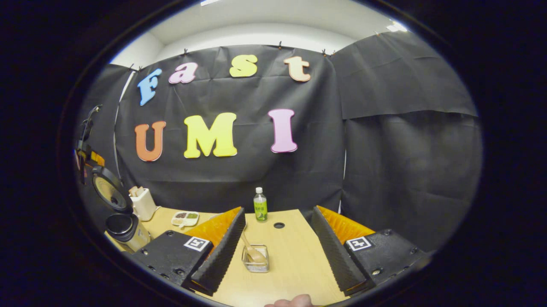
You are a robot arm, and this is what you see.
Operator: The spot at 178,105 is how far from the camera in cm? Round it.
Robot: 72 cm
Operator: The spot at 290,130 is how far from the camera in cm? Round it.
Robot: 87 cm
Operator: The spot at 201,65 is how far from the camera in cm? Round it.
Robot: 71 cm
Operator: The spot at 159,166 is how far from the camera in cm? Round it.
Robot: 70 cm
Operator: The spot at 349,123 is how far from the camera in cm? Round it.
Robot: 85 cm
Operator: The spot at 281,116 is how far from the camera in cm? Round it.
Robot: 86 cm
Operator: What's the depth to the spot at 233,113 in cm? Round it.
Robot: 82 cm
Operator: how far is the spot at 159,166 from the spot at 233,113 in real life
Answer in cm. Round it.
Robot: 68 cm
